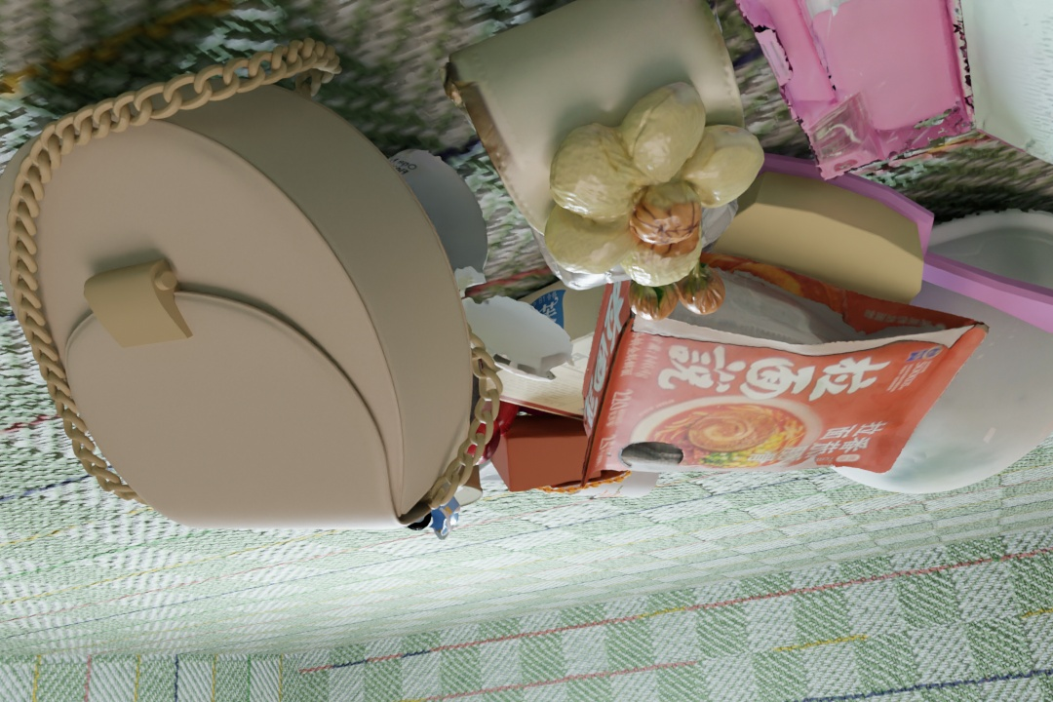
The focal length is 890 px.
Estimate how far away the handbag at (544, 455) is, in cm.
81.9
